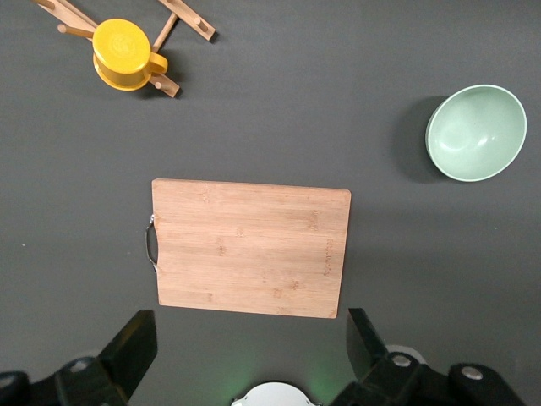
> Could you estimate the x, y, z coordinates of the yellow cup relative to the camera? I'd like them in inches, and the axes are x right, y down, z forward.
(-7.4, -7.3, 16.2)
